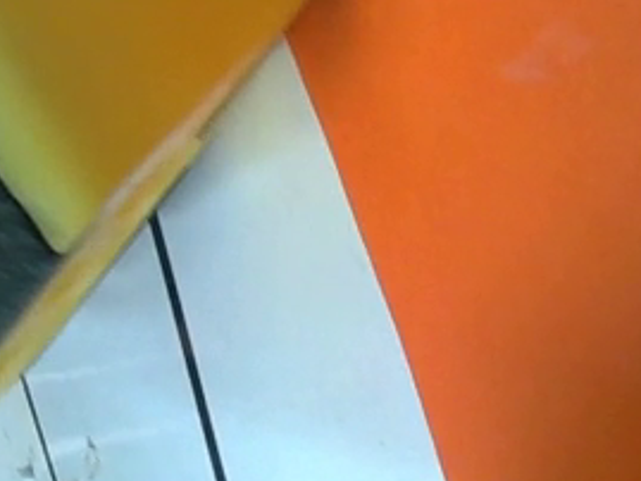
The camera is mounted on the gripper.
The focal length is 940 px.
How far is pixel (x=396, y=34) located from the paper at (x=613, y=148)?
Looks like 2.7 centimeters.

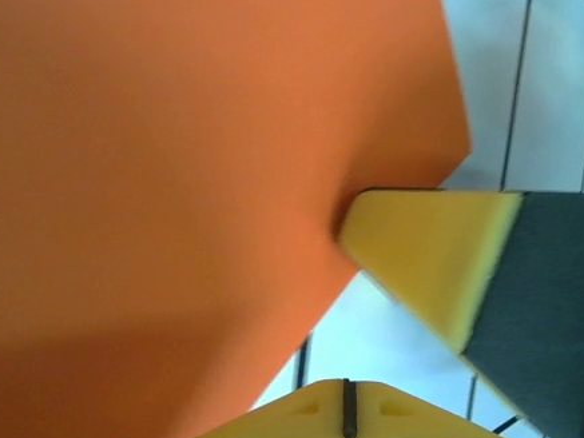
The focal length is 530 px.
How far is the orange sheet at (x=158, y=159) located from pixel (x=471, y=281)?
Looks like 6.5 centimeters.

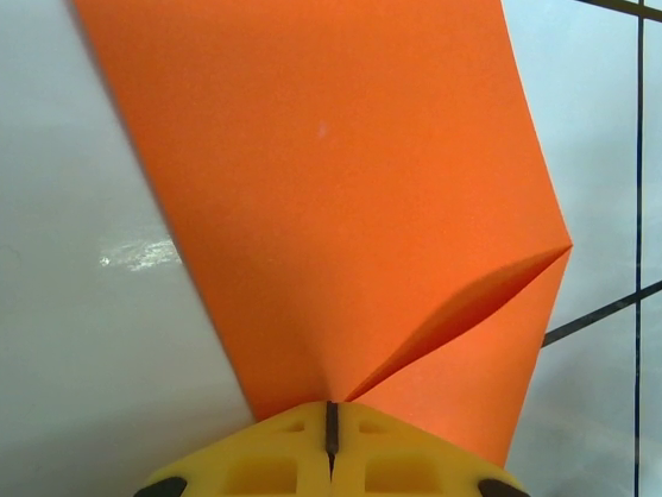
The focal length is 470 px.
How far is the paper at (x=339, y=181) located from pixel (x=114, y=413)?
Looks like 5.7 centimeters.

